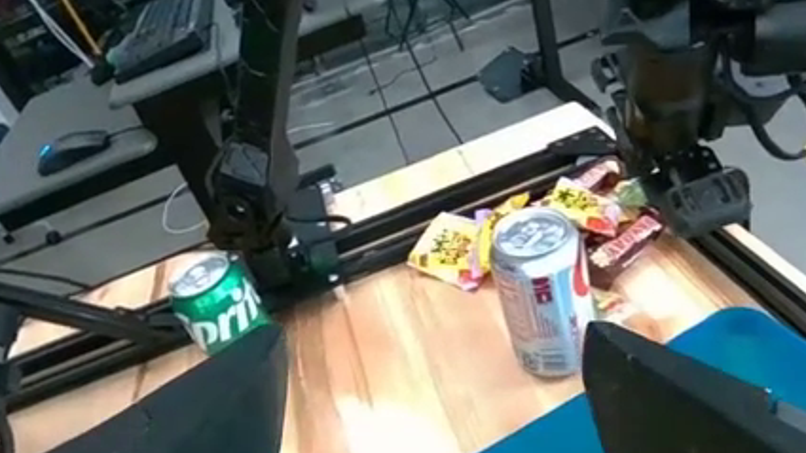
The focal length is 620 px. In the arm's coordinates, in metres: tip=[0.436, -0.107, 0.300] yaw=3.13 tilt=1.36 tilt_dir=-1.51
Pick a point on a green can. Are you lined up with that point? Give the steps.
Green can: at (215, 300)
Spot straight below the gripper: below the image
Offset right in the image ≈ -0.212 m
Offset up in the image ≈ 0.307 m
Image right, in the arm's axes = (cos(yaw), sin(yaw)) = (cos(3.13), sin(3.13)) = (-1.000, 0.012)
Image up, in the arm's axes = (-sin(yaw), cos(yaw)) = (-0.012, -1.000)
Move = offset right · image right + offset up · image up = -0.212 · (-1.000, 0.012) + 0.307 · (-0.012, -1.000) = (0.208, -0.310) m
Target = tip + move = (0.436, -0.107) + (0.208, -0.310) = (0.644, -0.417) m
Distance to move = √(0.208² + (-0.310)²) = 0.373 m
Lined up (within 0.02 m)? 0.373 ≥ 0.02, so no
